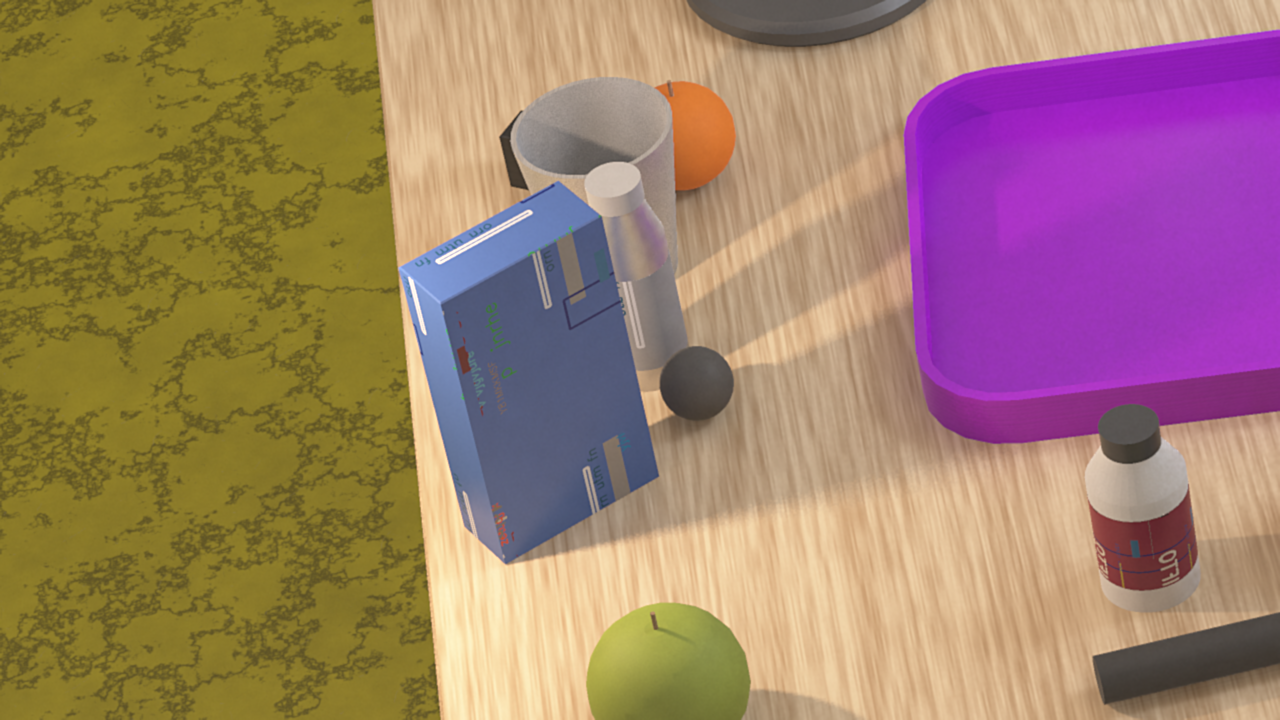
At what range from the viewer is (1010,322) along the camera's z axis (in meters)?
2.873

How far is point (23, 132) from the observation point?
441.1cm

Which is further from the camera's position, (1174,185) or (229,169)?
(229,169)

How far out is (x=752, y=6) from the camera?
310.6 centimetres

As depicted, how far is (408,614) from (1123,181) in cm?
106.2

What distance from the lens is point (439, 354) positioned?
2722mm

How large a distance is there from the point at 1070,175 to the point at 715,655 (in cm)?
46.4

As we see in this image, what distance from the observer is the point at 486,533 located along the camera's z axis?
9.178 ft

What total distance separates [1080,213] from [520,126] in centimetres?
31.0

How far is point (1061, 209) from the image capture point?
9.644 feet

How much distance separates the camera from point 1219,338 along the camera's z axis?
111.59 inches

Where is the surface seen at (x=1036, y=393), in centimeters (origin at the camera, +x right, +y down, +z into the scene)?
(20.6, 1.7, 278.4)

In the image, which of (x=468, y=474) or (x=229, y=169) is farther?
(x=229, y=169)

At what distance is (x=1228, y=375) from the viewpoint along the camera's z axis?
2771 millimetres

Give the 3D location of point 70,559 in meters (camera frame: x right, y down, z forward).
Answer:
(-0.424, 0.148, 3.987)

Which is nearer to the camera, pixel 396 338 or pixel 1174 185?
pixel 1174 185

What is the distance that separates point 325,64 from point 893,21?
54.39 inches
